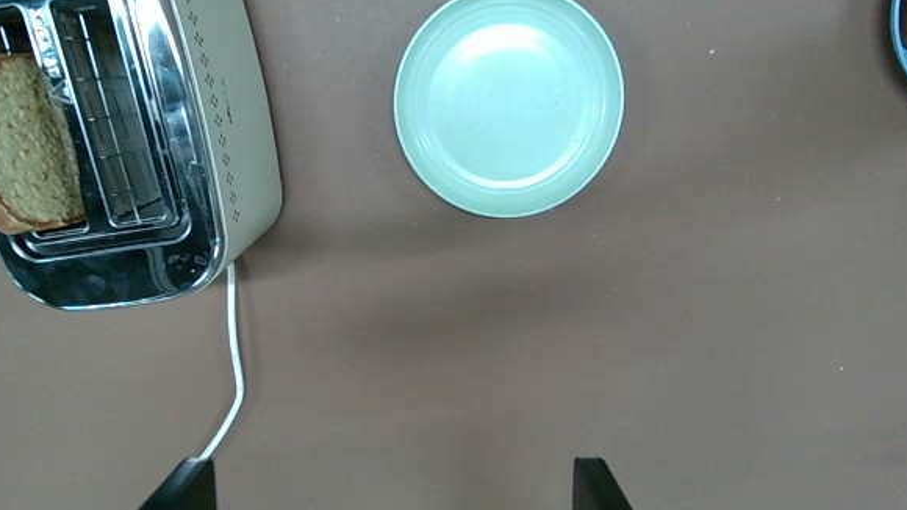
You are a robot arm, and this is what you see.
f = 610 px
### Is the mint-green plate located at (509, 85) positioned to the left or right of the gripper in this frame?
Right.

### To line the hand up with the toaster located at (133, 22), how far left or right, and how far up or down?
Left: 168 millimetres, then up: 174 millimetres.

### Question for the scene: gripper goes 500 millimetres ahead in its facing direction — is the mint-green plate located at (509, 85) still beyond it? Answer yes or no.
No.

### if the hand moves 500 millimetres straight ahead, does it still fall short of the toaster located at (133, 22)
Answer yes or no.
No.

